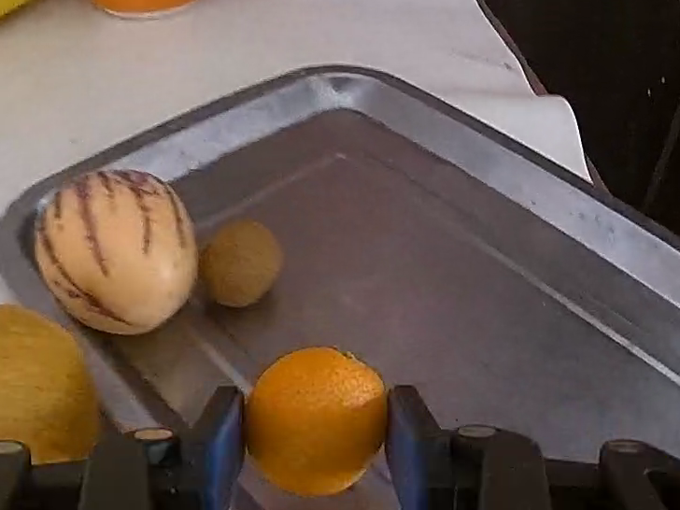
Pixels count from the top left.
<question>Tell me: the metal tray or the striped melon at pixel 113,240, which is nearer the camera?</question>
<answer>The striped melon.</answer>
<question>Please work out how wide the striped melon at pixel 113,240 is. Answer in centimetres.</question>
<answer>4.9 centimeters.</answer>
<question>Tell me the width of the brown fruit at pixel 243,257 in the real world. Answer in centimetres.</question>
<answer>2.5 centimeters.</answer>
